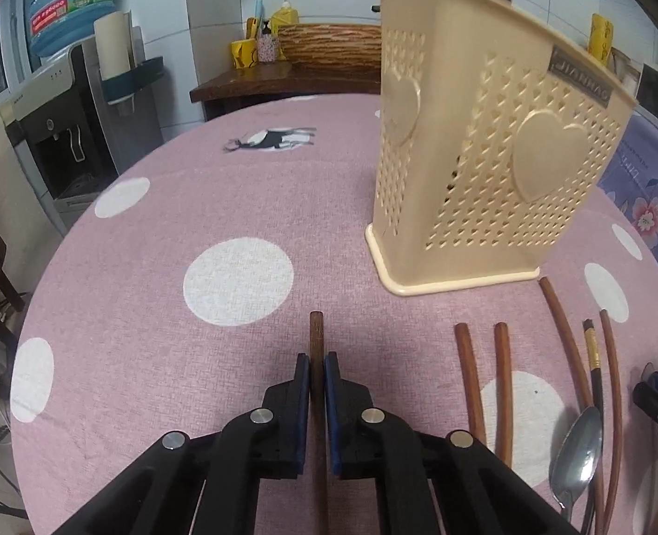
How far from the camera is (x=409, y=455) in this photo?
5.8 cm

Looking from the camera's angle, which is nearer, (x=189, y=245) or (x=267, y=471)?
(x=267, y=471)

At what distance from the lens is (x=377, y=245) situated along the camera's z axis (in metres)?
0.180

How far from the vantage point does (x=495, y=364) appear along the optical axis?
0.437ft

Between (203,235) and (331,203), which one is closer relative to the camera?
(203,235)

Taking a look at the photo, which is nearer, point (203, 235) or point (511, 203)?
point (511, 203)

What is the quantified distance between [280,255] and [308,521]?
152mm

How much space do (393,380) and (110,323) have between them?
0.574 ft

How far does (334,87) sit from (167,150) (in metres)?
0.440

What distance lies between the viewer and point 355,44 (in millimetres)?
517

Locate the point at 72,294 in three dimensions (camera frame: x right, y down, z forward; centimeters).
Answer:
(-20.1, 1.6, 15.6)

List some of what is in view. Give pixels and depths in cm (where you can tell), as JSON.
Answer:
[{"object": "beige perforated utensil holder", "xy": [479, 163], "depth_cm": 9.9}, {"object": "dark brown chopstick", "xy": [316, 330], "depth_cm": 14.4}, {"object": "water dispenser", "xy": [65, 130]}, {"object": "pink dotted tablecloth", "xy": [223, 209], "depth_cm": 21.5}]

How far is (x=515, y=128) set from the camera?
8.4 cm

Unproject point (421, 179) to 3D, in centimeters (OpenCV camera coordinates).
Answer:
(3.8, -3.6, 10.9)

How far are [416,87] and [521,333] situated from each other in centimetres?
15.0

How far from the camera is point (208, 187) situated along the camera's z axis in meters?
0.238

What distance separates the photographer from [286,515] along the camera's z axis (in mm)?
85

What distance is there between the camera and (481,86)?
0.237 ft
